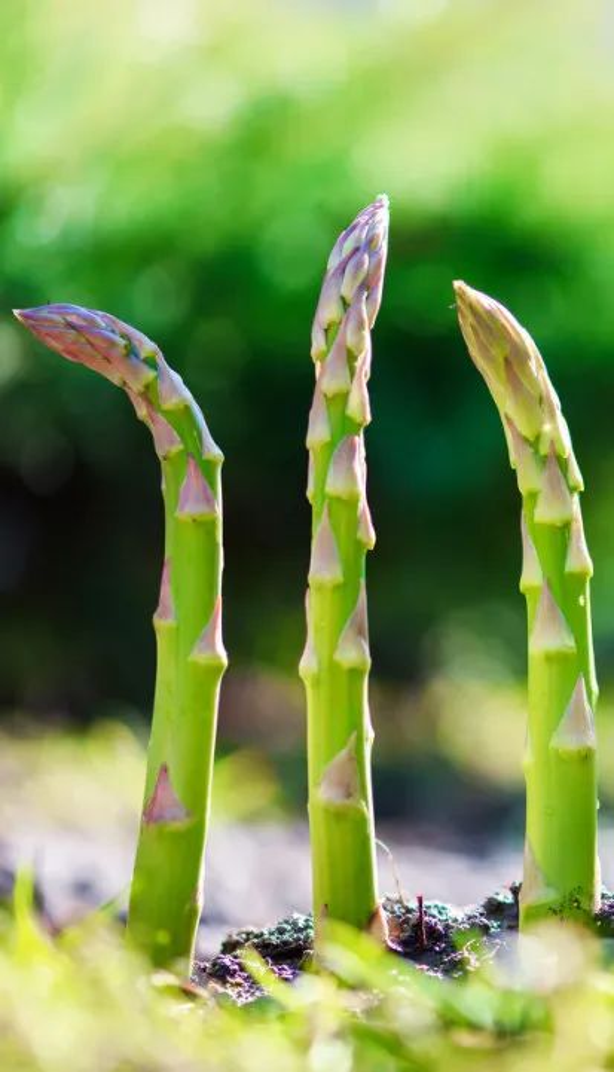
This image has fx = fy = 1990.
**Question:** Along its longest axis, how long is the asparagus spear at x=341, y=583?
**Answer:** Around 15.9 centimeters, longest side.

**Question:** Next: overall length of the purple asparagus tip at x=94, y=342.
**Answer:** Roughly 3.7 centimeters at its longest.

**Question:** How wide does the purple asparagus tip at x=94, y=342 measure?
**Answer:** Roughly 1.3 centimeters.

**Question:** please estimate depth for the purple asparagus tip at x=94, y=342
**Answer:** 48.1 centimeters.

